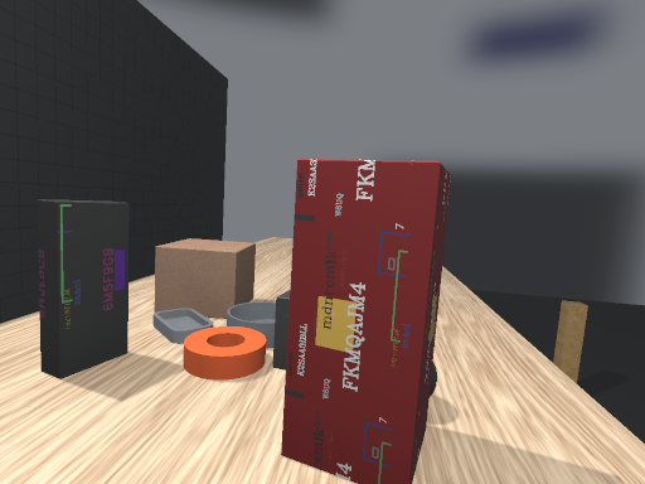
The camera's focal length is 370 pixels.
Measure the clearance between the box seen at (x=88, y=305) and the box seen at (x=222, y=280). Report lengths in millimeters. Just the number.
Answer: 100
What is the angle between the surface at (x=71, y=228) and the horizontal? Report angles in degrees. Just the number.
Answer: 90
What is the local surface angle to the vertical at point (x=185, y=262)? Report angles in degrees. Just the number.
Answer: 0
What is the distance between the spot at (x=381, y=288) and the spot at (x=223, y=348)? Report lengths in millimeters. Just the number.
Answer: 175
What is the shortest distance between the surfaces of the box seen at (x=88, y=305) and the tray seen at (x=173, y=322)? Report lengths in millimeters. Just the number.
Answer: 39
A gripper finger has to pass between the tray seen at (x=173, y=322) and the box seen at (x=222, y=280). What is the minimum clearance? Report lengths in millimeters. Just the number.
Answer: 9
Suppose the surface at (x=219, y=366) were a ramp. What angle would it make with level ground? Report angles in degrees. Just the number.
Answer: 90
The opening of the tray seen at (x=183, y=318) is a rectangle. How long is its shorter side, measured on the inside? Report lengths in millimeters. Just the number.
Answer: 34
